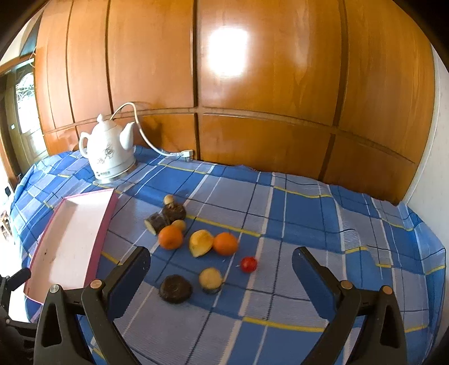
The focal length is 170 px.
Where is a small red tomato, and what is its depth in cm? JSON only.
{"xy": [249, 264], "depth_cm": 23.9}
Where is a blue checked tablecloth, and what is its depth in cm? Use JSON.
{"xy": [295, 230], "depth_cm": 30.7}
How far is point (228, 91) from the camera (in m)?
0.391
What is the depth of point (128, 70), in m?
0.405
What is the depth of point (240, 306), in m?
0.202
